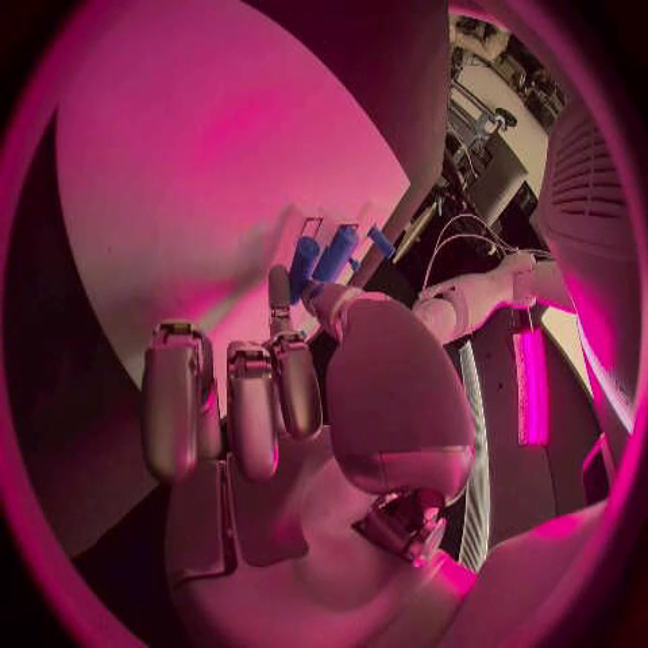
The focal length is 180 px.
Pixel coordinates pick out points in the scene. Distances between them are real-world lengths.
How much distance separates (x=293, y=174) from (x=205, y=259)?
0.059m

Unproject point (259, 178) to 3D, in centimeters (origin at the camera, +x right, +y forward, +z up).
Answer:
(-2.8, 7.3, 5.5)

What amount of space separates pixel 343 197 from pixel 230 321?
12.5 cm

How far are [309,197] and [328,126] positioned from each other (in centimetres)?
4.0

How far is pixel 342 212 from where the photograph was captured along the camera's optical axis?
15.8 cm

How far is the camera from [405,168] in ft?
0.661

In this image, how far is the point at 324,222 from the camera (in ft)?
0.386

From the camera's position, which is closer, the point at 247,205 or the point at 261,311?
the point at 247,205

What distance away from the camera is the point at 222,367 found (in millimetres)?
165

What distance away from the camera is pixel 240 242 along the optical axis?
0.091 metres

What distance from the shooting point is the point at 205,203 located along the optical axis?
6.0 cm

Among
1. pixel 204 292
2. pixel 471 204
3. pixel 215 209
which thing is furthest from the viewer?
pixel 471 204

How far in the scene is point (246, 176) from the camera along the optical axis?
0.219 feet

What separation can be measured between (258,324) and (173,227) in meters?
0.125

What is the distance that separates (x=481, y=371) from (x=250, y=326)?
2.991 m

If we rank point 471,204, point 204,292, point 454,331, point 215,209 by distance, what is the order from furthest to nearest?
point 471,204
point 454,331
point 204,292
point 215,209

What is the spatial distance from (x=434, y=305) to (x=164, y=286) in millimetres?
435

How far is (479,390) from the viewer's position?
5.907 feet

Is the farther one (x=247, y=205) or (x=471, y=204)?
(x=471, y=204)

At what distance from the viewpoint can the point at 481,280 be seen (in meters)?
0.341

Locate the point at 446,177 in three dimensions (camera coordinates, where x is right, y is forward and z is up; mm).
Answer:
(498, 526, 460)

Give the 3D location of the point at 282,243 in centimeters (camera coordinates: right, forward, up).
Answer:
(-2.6, 12.2, 4.5)

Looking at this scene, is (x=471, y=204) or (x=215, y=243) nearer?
(x=215, y=243)
